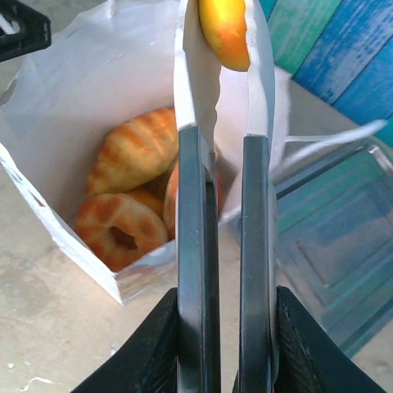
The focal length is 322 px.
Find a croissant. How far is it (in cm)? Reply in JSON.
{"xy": [134, 147], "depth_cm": 31.6}
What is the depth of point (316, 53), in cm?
57.6
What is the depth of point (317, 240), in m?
0.503
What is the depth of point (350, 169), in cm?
57.3
